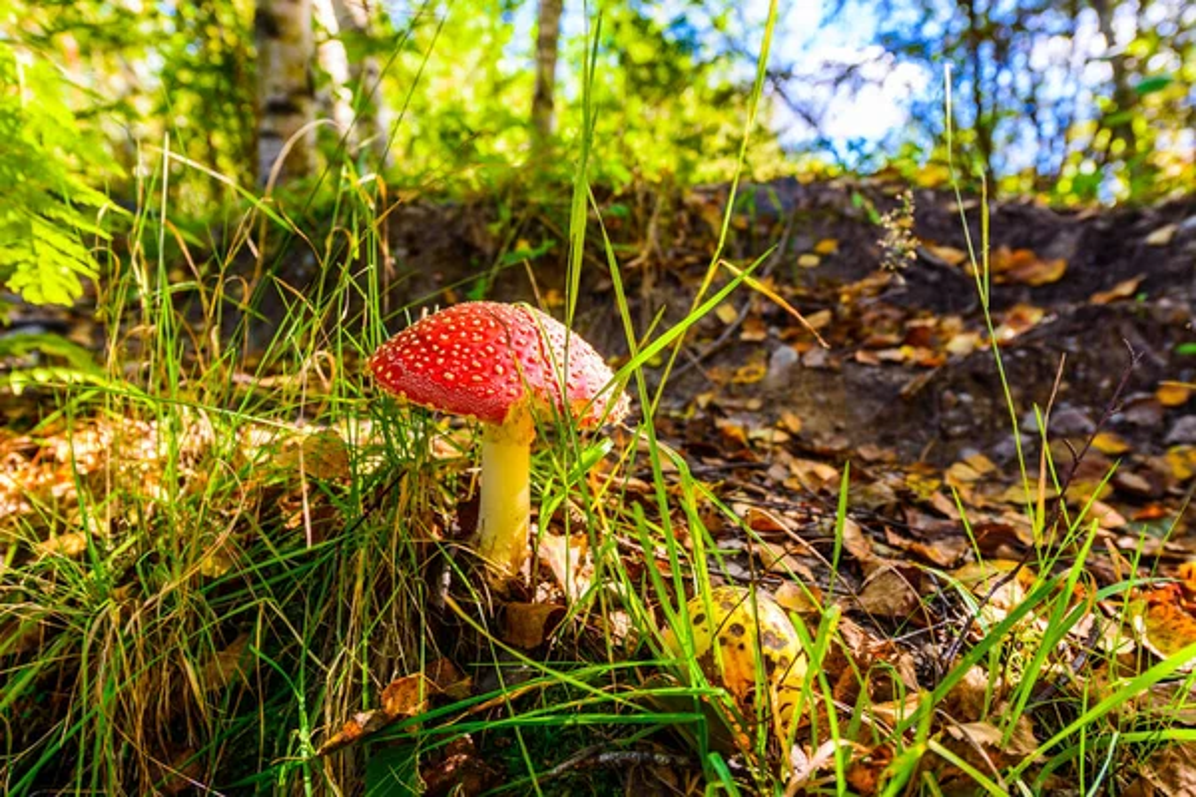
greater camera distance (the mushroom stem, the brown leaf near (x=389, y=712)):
mushroom stem
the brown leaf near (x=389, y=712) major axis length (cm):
6.2
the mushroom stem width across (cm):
2.2
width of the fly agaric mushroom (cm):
11.5
